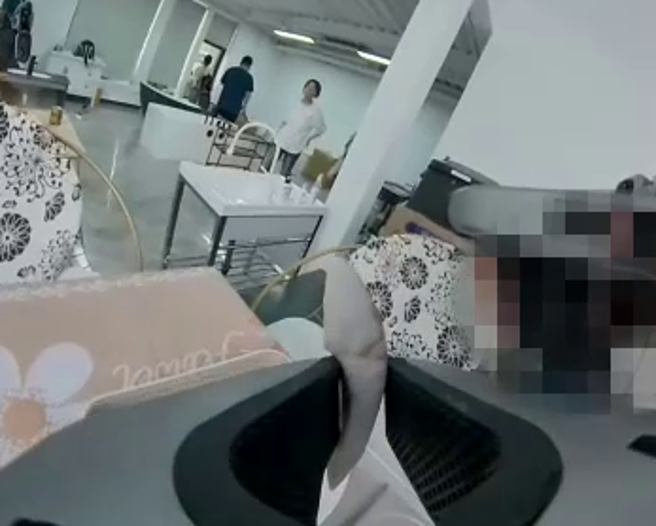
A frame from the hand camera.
Prompt: How far into the scene is the spot at pixel x=148, y=67, counting from the camera? Answer in a sentence.
Response: The estimated depth of the spot at pixel x=148, y=67 from the camera is 13.3ft.

Prompt: distance from camera to the spot at pixel x=562, y=84? Answer in a sentence.
Response: Judging by eye, the spot at pixel x=562, y=84 is 5.3ft from the camera.

Prompt: What is the depth value of the spot at pixel x=303, y=19? Answer in a sentence.
Response: In this image, the depth of the spot at pixel x=303, y=19 is roughly 12.7ft.

Prompt: what depth is the spot at pixel x=227, y=159 at
Answer in a sentence.
Response: The estimated depth of the spot at pixel x=227, y=159 from the camera is 11.0ft.

Prompt: Which of these two is further from the camera: the spot at pixel x=297, y=224, the spot at pixel x=484, y=199? Answer in a sentence.
Response: Looking at the spot at pixel x=297, y=224 and the spot at pixel x=484, y=199, the one further back is the spot at pixel x=297, y=224.

Prompt: i need the depth for the spot at pixel x=484, y=214
Answer in a sentence.
Response: Along the camera's viewing axis, the spot at pixel x=484, y=214 is 0.4ft out.

